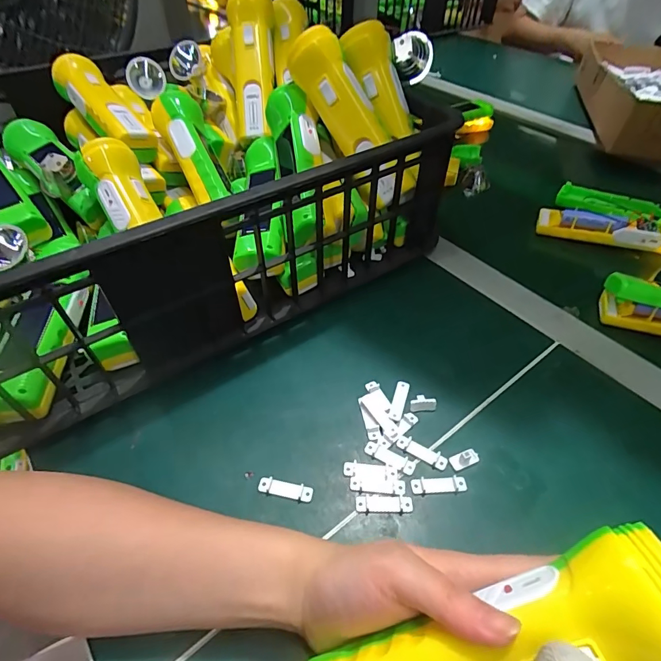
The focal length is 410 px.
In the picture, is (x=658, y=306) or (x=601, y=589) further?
(x=658, y=306)

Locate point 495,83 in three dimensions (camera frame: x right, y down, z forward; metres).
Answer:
(0.438, -0.655, 1.097)

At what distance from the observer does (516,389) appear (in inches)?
13.33

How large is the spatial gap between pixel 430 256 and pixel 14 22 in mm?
572

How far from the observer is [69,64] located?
1.461 ft

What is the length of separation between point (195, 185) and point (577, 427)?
0.401 metres

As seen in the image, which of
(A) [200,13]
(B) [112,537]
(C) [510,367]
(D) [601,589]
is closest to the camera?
(D) [601,589]

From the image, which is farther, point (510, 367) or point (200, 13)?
point (200, 13)

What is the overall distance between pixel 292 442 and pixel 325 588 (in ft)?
0.415

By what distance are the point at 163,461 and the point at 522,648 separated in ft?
0.805

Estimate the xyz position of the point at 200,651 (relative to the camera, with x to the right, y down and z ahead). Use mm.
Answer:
(-71, 174, 224)

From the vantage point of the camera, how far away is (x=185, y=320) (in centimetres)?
32.8

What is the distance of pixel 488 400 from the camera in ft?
1.090

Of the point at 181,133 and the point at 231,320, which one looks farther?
the point at 181,133

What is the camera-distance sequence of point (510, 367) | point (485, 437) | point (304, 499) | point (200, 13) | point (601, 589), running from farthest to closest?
1. point (200, 13)
2. point (510, 367)
3. point (485, 437)
4. point (304, 499)
5. point (601, 589)

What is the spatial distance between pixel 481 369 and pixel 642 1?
4.465 feet

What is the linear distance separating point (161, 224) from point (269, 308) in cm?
14.7

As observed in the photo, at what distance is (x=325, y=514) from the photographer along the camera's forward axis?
0.897 feet

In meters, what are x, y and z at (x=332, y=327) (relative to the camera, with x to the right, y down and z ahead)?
(0.002, -0.002, 0.389)

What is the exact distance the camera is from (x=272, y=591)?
203 mm

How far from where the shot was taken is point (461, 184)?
0.591 metres

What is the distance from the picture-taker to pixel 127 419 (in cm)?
32.1

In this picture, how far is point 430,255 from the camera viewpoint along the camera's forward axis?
0.457m
